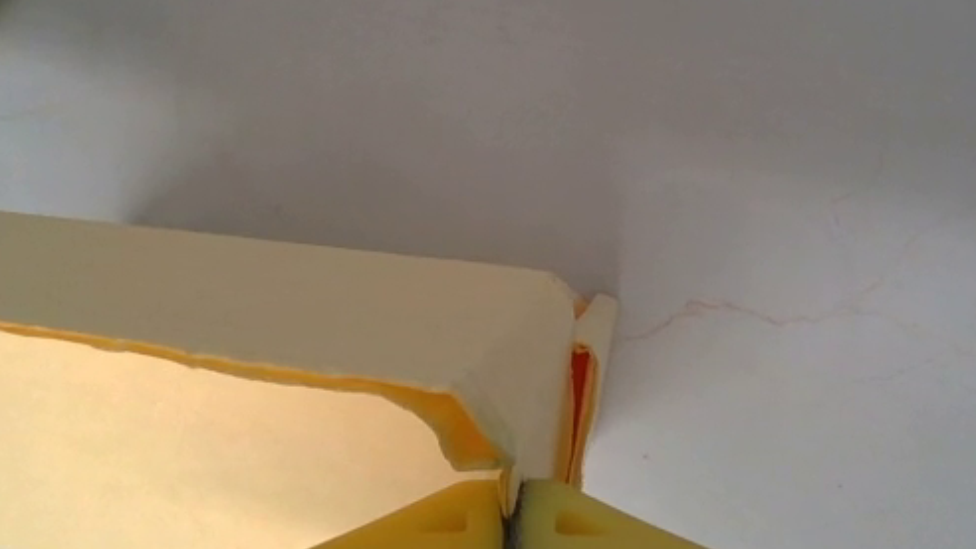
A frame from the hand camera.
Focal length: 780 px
If this photo were flipped top-to-bottom, on which side of centre would the yellow paper box at (191,413) be: left or right?
Answer: left
Would it be wrong to say the part of the yellow paper box at (191,413) is in the right half of the picture?
Answer: yes
